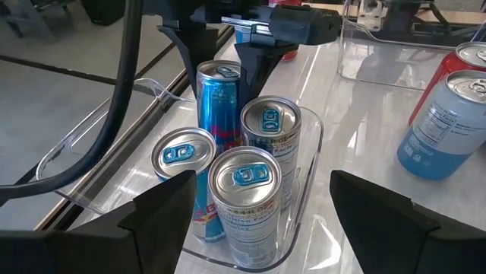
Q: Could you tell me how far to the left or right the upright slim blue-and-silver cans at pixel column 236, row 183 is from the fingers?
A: Left: 1.6 cm.
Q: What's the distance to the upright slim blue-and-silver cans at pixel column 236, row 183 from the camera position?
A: 17.3 cm.
